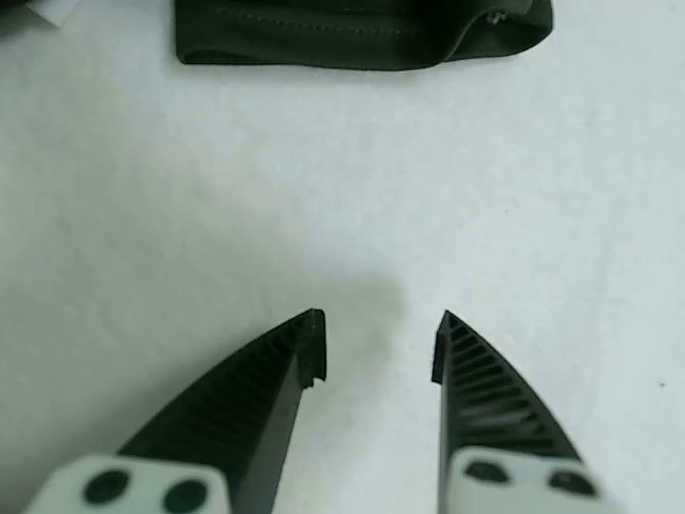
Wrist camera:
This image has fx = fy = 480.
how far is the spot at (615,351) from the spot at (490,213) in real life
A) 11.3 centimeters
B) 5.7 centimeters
B)

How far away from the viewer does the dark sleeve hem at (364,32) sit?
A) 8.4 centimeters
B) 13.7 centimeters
B)

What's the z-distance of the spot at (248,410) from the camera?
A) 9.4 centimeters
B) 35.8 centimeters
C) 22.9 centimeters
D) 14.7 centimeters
A)

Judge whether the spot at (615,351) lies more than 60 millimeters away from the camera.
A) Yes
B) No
A)

